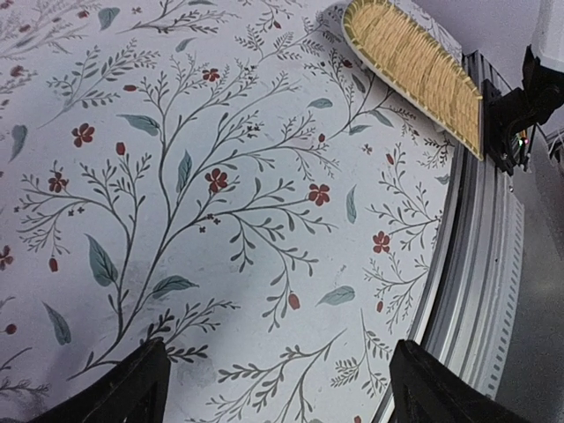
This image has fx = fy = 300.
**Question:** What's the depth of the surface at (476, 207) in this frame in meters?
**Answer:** 0.289 m

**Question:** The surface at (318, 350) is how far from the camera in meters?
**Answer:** 0.179 m

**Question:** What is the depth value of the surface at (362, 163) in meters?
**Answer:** 0.239 m

